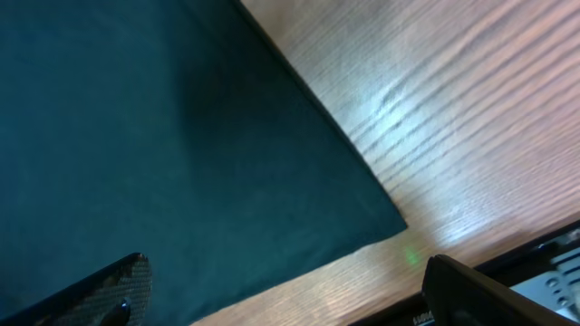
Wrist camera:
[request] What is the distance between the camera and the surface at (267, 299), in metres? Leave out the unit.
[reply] 0.274
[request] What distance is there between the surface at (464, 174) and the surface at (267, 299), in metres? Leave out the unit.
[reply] 0.198
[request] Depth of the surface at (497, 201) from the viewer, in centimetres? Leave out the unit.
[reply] 21.8
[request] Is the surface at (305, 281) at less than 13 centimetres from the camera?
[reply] nope
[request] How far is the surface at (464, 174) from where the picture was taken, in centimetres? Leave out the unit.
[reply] 20.1
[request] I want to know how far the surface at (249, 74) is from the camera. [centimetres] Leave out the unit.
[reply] 15.4
